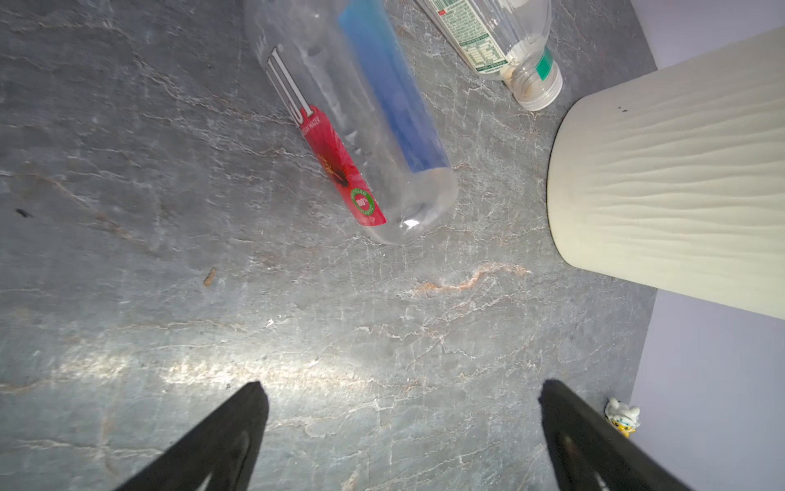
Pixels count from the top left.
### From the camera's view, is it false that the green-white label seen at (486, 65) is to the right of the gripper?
No

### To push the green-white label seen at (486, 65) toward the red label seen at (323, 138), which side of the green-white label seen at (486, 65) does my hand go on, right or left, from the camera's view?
Right

